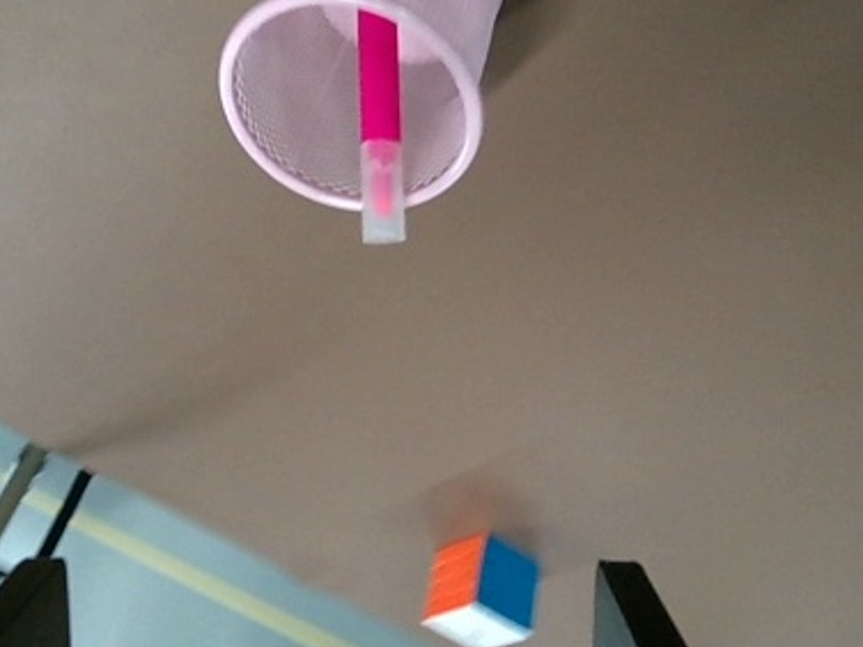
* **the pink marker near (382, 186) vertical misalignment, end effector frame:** up 7 cm
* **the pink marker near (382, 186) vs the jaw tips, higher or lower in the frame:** higher
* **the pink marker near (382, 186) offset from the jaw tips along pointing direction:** 15 cm
